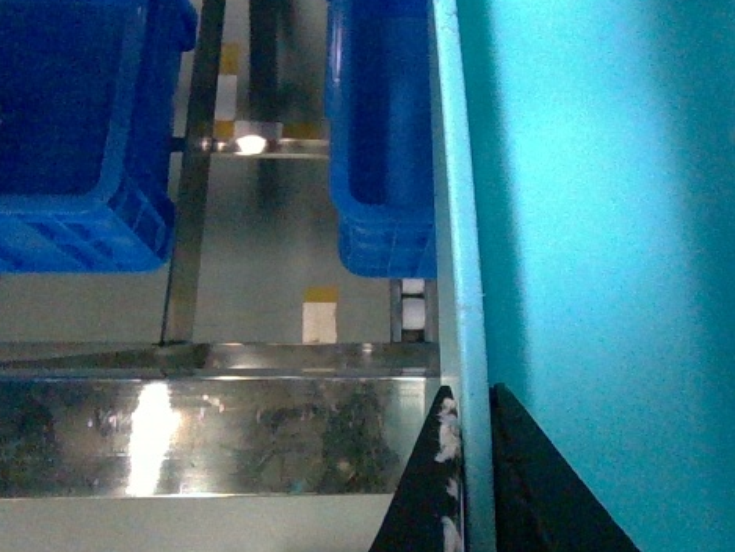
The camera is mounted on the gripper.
**Question:** Need depth of pixel x=732, y=468 from the camera. Report lengths in cm. Number only.
**Answer:** 17.3

**Question:** Is pixel x=138, y=108 more remote from the camera than pixel x=206, y=3?
**Answer:** no

**Question:** how far away is pixel x=732, y=468 from pixel x=206, y=3
Report lengths in cm. Number only.
**Answer:** 69.6

**Question:** Compute the depth of pixel x=640, y=505 in camera coordinates. Report lengths in cm. Number only.
**Answer:** 17.0

**Question:** For the log: distance between pixel x=138, y=108 and pixel x=640, y=505 in cm? Number only.
**Answer:** 47.2

**Question:** From the camera, how far is pixel x=166, y=157 in cm? Number only.
**Answer:** 58.2

**Question:** Need depth of pixel x=119, y=259 from the camera. Report lengths in cm. Number only.
**Answer:** 55.6

